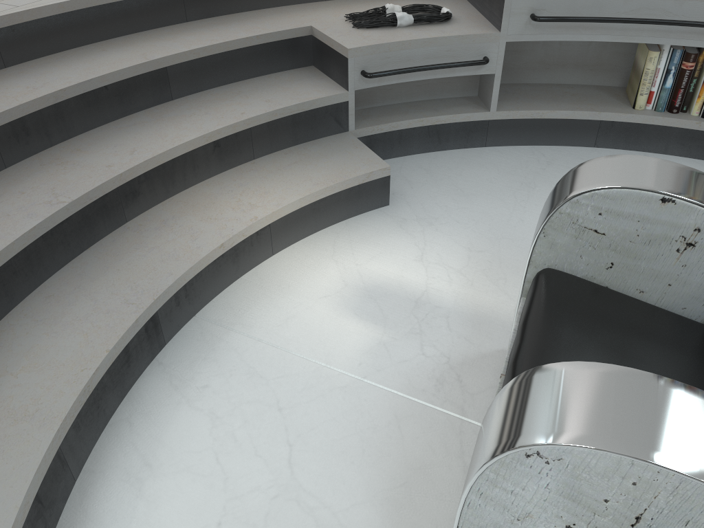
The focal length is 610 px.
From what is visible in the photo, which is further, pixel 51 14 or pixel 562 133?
pixel 562 133

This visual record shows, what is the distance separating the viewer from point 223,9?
2.72 meters

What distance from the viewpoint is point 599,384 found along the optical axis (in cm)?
81

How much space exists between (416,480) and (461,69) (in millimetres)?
1754

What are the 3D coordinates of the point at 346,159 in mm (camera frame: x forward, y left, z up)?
(2355, 20, 335)

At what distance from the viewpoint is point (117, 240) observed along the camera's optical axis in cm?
192

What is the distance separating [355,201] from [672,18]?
1.47 meters

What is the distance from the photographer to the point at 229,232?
1.95 meters

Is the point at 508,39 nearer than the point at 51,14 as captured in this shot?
No

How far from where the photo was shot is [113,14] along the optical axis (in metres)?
2.44

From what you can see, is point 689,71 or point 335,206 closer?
point 335,206

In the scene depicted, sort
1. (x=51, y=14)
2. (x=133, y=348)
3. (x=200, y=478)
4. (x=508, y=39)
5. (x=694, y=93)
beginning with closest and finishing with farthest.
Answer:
(x=200, y=478) < (x=133, y=348) < (x=51, y=14) < (x=508, y=39) < (x=694, y=93)

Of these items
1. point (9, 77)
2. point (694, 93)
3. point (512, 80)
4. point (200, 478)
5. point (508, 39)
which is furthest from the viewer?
point (512, 80)

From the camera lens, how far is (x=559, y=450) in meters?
0.76

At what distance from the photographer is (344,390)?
1647 mm

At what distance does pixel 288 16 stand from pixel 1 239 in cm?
162

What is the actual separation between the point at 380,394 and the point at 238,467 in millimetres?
410

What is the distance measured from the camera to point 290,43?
8.52 ft

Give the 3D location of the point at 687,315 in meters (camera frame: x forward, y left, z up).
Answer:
(1.33, -0.73, -0.15)

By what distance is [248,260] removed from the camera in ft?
6.71

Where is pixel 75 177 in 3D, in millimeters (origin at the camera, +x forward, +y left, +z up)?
(1898, 860, 212)

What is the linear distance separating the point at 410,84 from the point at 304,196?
0.94 m

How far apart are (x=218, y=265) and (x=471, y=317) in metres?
0.81
